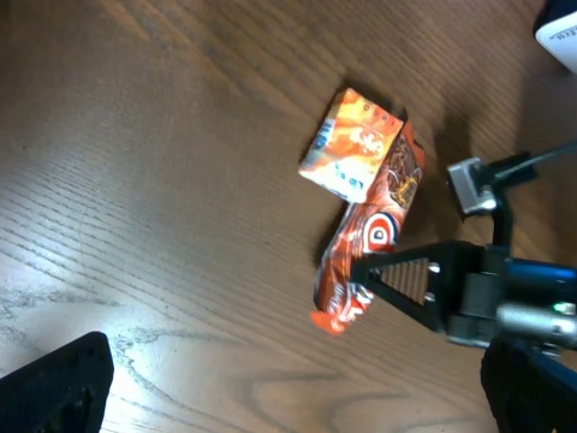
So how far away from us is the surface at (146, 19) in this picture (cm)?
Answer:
Roughly 26.0 cm
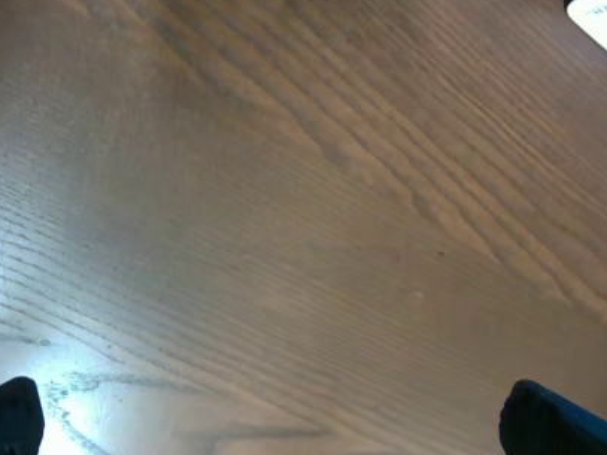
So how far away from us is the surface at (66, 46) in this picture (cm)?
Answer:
Roughly 25.5 cm
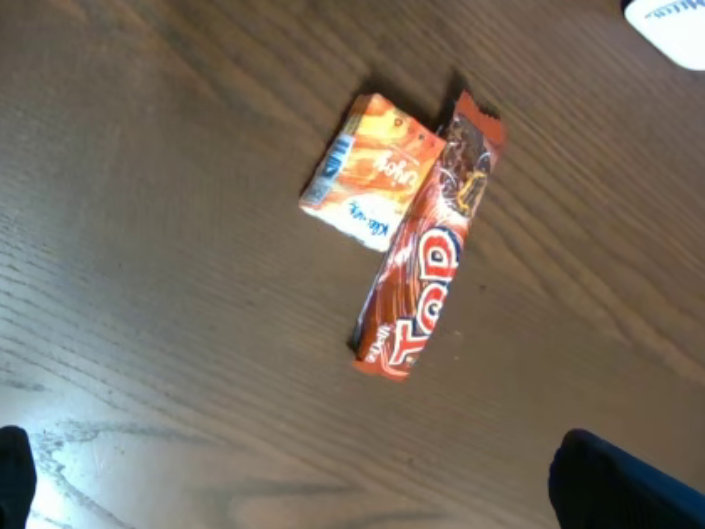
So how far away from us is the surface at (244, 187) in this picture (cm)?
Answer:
Roughly 30.0 cm
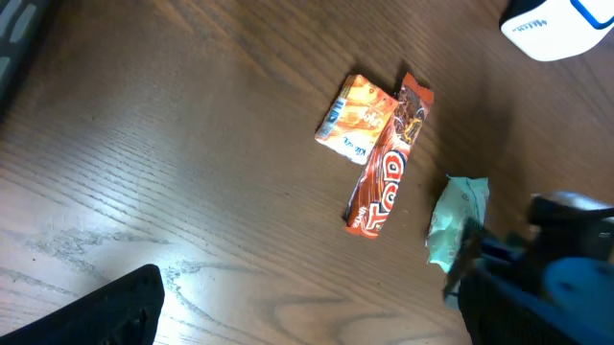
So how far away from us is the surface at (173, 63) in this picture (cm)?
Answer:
Roughly 26.4 cm
